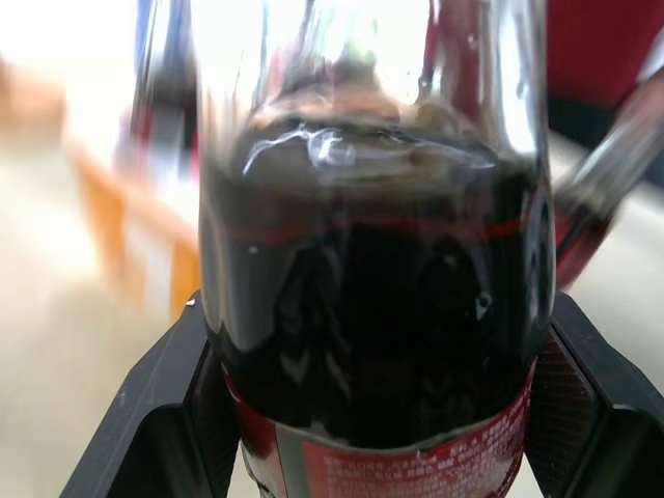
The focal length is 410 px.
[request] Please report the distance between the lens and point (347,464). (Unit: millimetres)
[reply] roughly 57 millimetres
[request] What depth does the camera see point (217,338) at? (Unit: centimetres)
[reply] roughly 6.4 centimetres
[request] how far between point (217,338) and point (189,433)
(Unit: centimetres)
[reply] roughly 1.4 centimetres
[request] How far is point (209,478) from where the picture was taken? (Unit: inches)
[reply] roughly 2.6 inches
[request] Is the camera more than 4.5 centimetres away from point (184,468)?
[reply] yes
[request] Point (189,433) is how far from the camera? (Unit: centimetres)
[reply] roughly 6.1 centimetres
